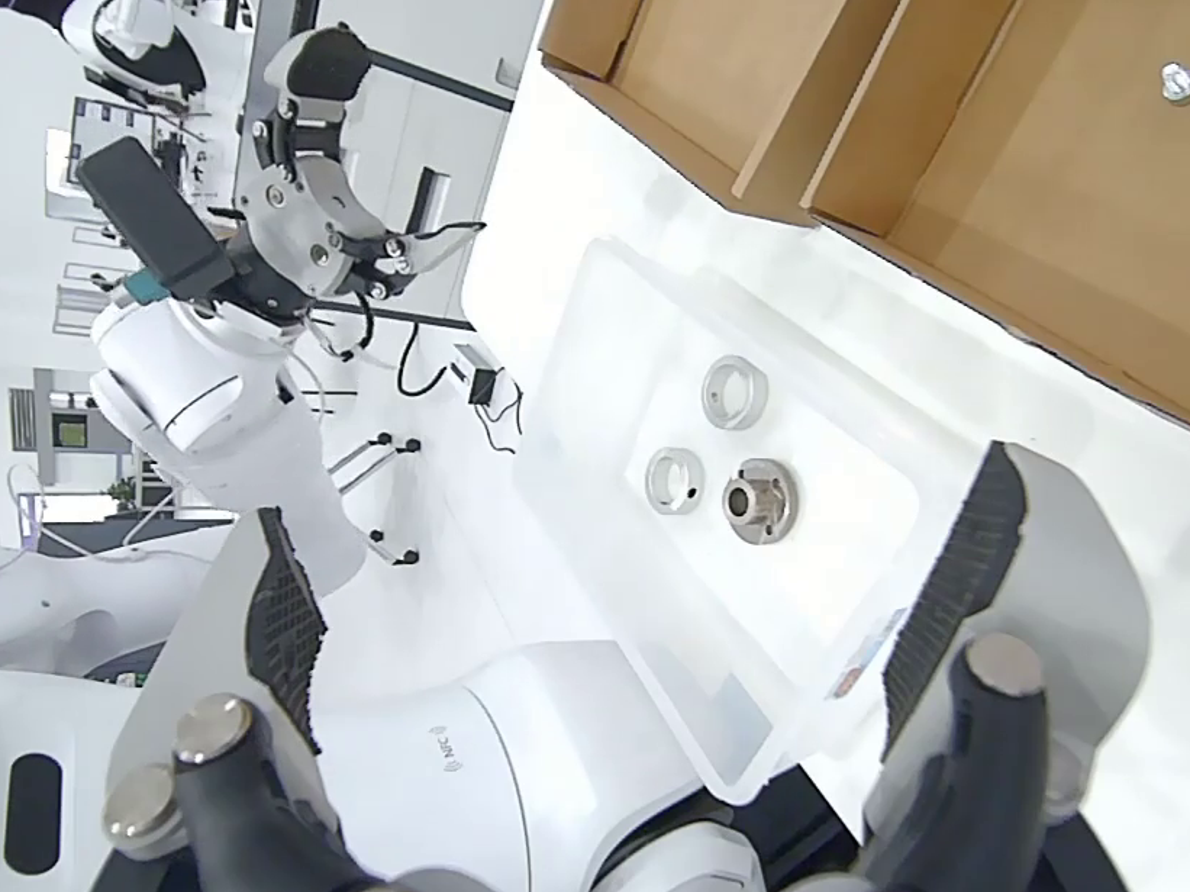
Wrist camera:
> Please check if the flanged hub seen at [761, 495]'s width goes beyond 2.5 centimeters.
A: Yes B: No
A
